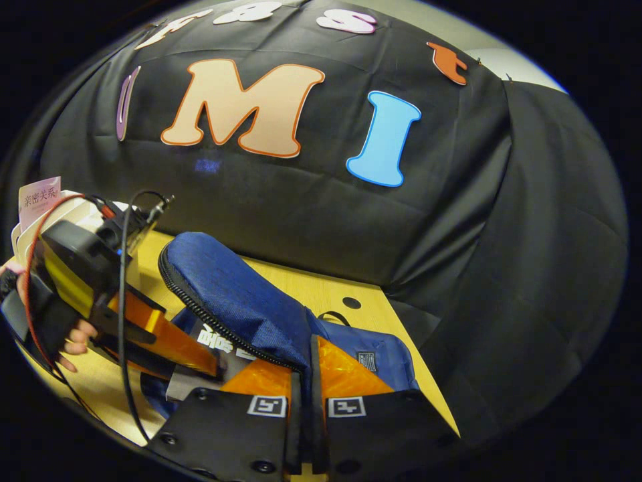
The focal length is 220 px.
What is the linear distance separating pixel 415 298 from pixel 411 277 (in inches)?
4.03

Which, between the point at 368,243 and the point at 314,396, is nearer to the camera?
the point at 314,396

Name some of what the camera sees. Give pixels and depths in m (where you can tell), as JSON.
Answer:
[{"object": "white bookshelf", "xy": [75, 207]}, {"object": "pink book", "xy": [40, 196]}, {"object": "black cloth wall", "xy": [483, 234], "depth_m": 0.600}]

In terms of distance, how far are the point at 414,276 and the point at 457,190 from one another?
0.329m

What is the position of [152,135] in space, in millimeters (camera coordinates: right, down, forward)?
(-443, -328, 370)

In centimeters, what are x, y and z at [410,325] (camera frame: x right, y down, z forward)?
(31.8, 33.0, 65.4)

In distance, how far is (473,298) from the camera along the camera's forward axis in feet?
1.953

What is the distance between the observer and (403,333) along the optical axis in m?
0.445

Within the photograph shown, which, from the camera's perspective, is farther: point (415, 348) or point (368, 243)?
point (368, 243)

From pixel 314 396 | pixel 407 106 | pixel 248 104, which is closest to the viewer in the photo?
pixel 314 396

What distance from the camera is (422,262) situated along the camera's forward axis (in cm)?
60.6

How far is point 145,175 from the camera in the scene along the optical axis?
421 millimetres

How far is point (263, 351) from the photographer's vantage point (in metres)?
0.093

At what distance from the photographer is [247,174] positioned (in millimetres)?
468

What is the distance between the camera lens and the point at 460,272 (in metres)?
0.644

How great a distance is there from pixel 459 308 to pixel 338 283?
488mm

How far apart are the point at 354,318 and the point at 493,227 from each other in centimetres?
59.8

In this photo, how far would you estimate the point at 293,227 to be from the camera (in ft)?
1.760
